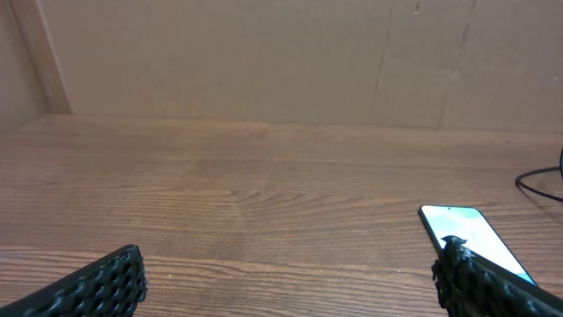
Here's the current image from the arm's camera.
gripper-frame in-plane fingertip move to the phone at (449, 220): right by 0.204 m, down by 0.148 m
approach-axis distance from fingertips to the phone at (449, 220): 0.209 m
